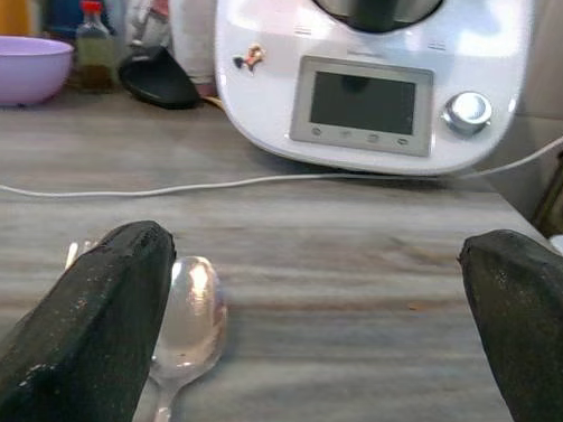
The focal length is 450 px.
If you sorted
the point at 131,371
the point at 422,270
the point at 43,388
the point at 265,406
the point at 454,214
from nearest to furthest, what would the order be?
the point at 43,388, the point at 131,371, the point at 265,406, the point at 422,270, the point at 454,214

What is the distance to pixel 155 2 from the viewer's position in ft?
2.000

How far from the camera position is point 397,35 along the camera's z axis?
43.6cm

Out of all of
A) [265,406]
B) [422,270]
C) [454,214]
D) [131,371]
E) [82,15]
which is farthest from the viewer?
[82,15]

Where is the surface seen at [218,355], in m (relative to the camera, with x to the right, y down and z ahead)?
(-0.029, 0.066, 0.207)

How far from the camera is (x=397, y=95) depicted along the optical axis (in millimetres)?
418

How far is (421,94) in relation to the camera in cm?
41.7

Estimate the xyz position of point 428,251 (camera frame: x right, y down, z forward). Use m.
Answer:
(0.102, 0.028, 0.319)

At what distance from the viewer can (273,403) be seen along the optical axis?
0.189m

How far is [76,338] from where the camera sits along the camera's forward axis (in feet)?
0.199

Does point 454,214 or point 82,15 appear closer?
point 454,214

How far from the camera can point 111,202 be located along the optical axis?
1.118ft

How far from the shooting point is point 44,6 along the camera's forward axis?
623mm

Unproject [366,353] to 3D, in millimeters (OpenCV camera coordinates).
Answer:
(41, 69, 221)

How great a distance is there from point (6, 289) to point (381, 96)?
330 millimetres

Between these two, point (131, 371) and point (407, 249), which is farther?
point (407, 249)

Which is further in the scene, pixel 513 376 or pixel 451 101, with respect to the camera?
pixel 451 101

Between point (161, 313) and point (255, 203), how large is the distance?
0.268 metres

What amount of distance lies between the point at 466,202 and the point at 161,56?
415 millimetres

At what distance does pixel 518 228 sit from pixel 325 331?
216 mm

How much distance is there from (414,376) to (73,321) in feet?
0.604

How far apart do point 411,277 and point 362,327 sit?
0.065 m

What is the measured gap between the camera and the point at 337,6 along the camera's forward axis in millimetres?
441
